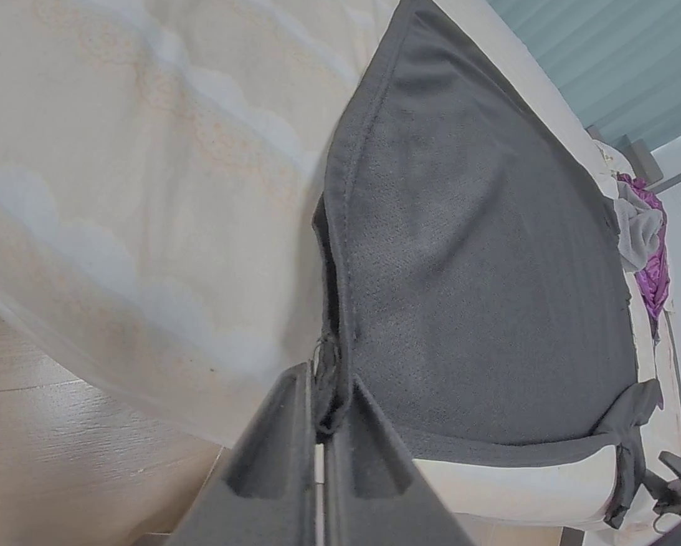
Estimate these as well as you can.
Input: What is the depth value of the surface at x=258, y=397 in centimeters? Just the number.
Output: 10.6
Input: farther from camera: the surface at x=259, y=163 than the surface at x=318, y=112?
Output: No.
Input: distance from the surface at x=350, y=142 to the surface at x=318, y=112 in centimeters? Just the number.
Output: 2.1
Input: Can you measure the surface at x=258, y=397 to the surface at x=133, y=46 in centimeters? Just the number.
Output: 13.2
Input: What's the depth of the surface at x=133, y=46 in this frame in centimeters? Just the number.
Output: 8.4
